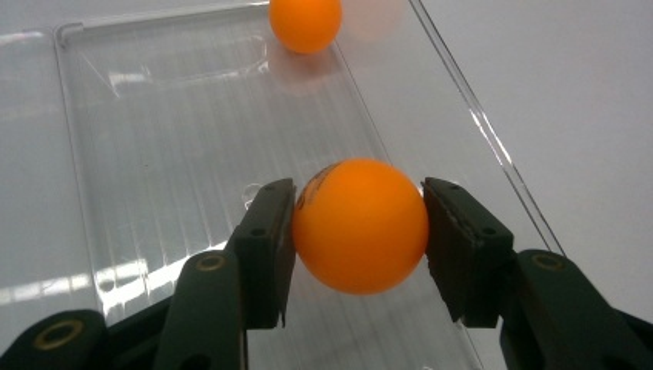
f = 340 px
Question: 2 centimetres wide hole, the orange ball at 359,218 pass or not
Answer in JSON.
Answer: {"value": false}

